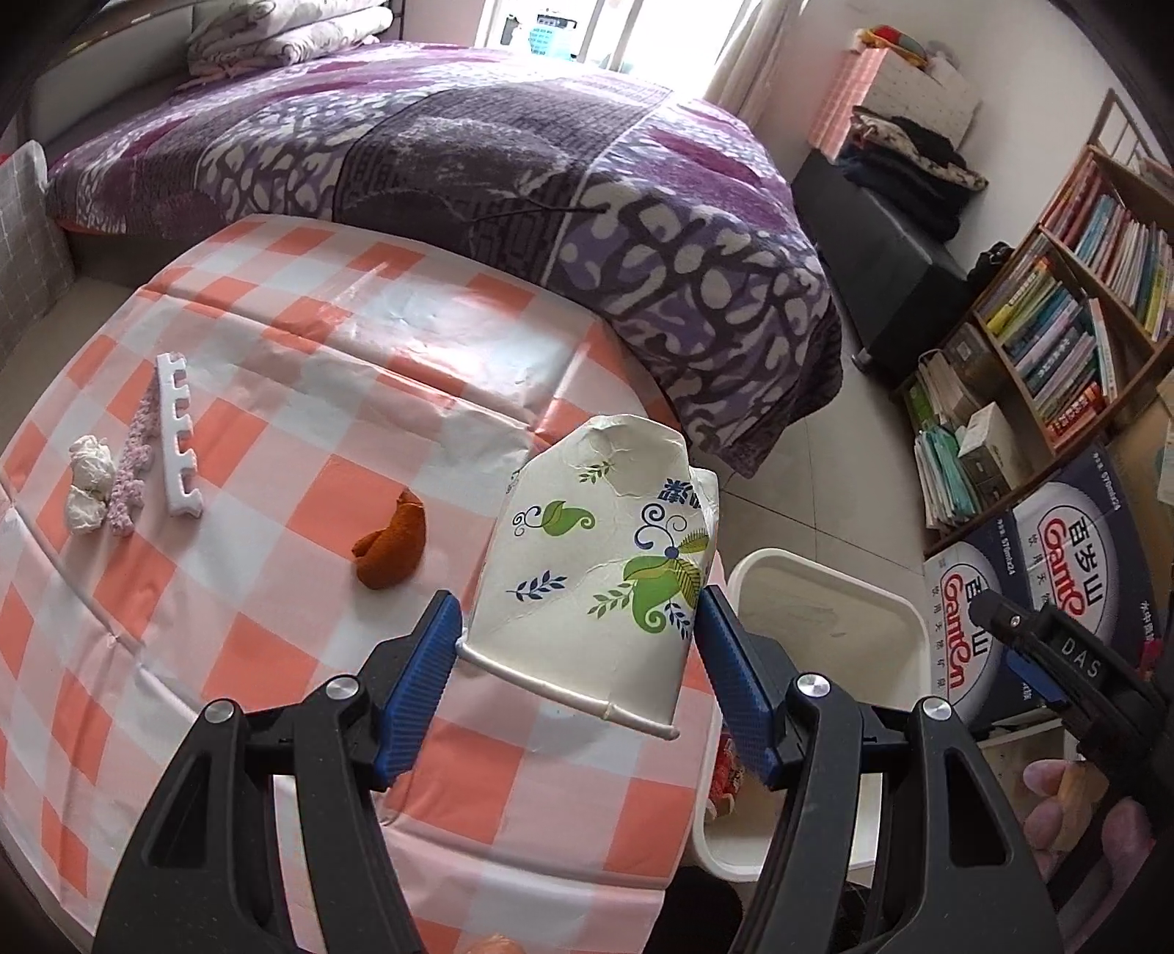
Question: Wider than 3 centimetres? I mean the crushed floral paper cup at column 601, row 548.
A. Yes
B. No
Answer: A

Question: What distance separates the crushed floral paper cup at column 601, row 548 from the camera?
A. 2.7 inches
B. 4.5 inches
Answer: B

